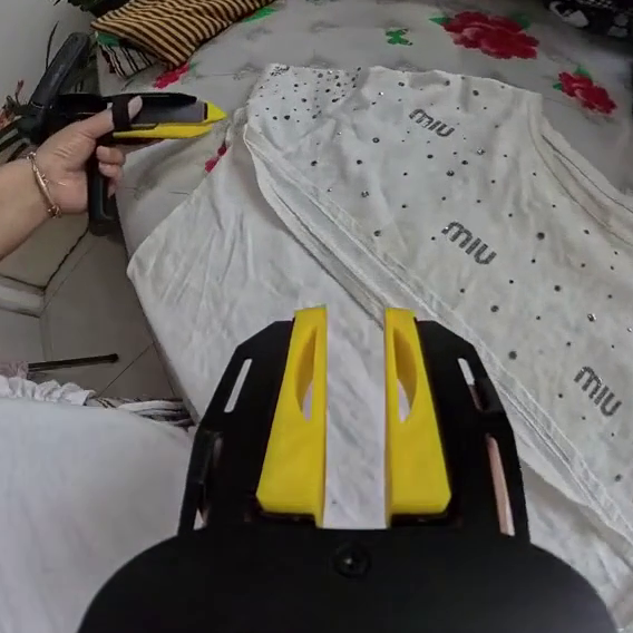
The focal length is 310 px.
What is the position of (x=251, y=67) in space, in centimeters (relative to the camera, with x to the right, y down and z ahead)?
(-10.4, -37.4, 38.4)

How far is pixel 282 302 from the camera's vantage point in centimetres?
26.6

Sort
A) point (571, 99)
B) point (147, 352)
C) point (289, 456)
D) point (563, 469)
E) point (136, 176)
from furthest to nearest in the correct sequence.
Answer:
point (147, 352) > point (136, 176) > point (571, 99) > point (563, 469) > point (289, 456)

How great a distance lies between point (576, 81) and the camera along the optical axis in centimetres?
24.9

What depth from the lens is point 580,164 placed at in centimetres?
22.9

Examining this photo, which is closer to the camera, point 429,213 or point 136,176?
point 429,213

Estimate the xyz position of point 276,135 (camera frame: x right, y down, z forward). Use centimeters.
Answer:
(-4.7, -20.5, 32.4)

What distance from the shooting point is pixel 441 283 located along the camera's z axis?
0.239m

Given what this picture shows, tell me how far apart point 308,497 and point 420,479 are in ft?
0.081

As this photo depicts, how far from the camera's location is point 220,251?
292mm

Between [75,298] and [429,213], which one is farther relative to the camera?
[75,298]

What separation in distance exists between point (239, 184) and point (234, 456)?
0.292 metres

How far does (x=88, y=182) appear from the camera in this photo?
0.867 feet

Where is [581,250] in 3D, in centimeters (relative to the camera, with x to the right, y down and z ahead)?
(22.9, -5.9, 21.1)

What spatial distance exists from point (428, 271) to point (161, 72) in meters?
0.623

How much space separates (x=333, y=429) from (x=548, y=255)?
0.753 ft

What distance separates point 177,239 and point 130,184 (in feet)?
0.565

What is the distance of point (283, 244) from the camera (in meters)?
0.279

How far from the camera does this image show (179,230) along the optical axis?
309 mm

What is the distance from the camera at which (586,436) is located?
0.579ft

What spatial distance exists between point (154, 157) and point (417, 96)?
1.154 feet

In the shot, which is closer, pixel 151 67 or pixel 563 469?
pixel 563 469

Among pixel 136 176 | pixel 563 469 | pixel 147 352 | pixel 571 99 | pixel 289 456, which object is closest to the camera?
pixel 289 456
